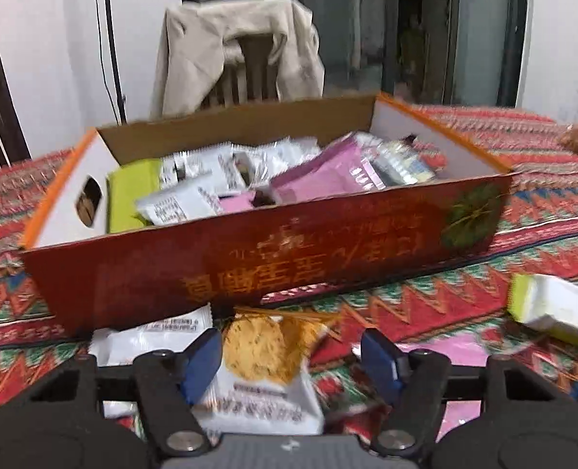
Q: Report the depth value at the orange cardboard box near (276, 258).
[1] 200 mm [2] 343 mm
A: 1
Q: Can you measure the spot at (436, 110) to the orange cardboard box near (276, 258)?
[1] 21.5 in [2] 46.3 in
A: 1
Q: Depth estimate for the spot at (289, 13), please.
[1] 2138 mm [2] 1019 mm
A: 2
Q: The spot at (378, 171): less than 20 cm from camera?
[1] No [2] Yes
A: 1
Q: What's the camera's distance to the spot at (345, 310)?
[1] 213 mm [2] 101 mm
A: 1
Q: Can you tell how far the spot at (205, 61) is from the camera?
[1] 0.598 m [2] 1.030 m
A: 2
